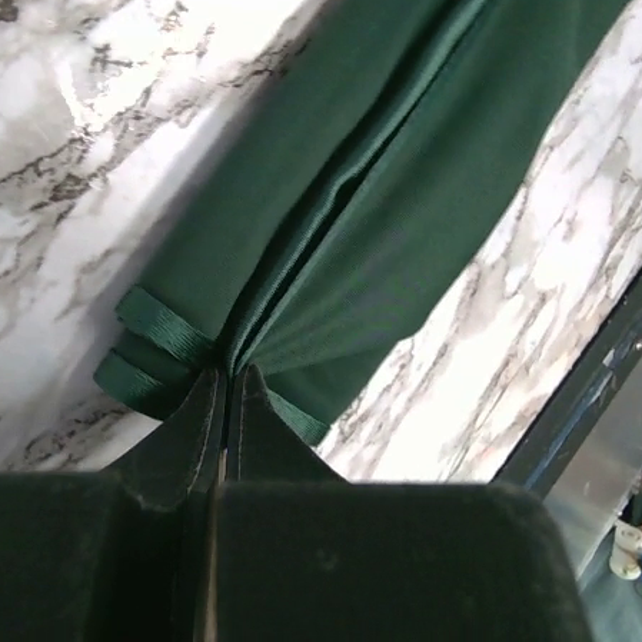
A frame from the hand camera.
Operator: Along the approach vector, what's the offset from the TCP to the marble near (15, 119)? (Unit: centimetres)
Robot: 1.1 centimetres
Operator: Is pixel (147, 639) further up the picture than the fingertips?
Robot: no
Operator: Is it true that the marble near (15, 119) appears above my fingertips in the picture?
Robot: yes
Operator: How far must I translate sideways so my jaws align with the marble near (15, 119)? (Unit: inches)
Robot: 1.5 inches to the left
